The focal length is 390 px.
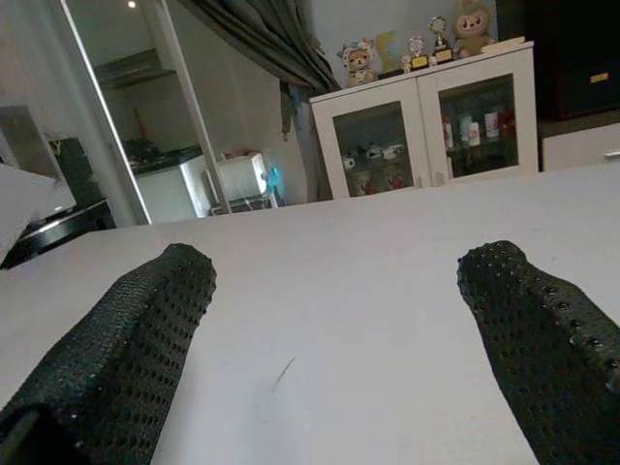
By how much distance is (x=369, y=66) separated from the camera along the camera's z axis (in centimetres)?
132.8

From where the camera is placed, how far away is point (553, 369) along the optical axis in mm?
67

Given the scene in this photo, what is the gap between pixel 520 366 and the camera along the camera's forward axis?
77 mm

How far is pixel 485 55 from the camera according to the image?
1.08 meters

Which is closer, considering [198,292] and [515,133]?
[198,292]

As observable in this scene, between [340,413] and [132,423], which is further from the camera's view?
[340,413]

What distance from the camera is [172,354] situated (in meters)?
0.08

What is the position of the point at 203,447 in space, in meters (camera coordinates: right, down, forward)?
(-0.067, 0.137, 0.242)

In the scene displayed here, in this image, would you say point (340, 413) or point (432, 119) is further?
point (432, 119)

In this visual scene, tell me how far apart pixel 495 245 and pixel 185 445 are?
23.9cm

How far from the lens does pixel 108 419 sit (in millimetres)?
60

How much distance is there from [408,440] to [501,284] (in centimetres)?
16.0

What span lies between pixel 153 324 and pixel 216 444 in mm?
208

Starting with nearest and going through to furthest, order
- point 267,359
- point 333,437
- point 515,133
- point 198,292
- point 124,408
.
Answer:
1. point 124,408
2. point 198,292
3. point 333,437
4. point 267,359
5. point 515,133

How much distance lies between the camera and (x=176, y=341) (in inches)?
3.21

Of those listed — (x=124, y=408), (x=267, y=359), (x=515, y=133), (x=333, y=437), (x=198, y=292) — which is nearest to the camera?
(x=124, y=408)

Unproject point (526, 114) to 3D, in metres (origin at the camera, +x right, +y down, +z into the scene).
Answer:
(0.617, -0.325, 1.112)

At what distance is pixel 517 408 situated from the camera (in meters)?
0.08

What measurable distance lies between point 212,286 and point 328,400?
181 millimetres

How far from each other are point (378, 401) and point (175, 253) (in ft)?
0.64

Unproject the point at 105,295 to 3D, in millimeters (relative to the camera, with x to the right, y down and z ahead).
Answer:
(-40, 13, 75)

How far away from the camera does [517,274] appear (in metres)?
0.08
